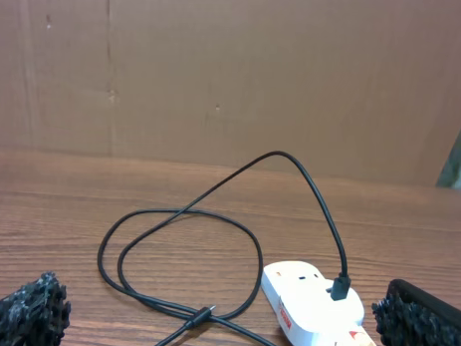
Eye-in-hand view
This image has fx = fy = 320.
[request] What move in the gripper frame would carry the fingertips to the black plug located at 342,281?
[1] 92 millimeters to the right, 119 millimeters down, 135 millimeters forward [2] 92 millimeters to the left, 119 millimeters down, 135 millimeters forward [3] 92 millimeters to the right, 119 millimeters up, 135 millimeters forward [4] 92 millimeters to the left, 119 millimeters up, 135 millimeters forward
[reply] 1
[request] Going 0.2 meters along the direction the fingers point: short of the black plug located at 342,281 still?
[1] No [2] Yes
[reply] 1
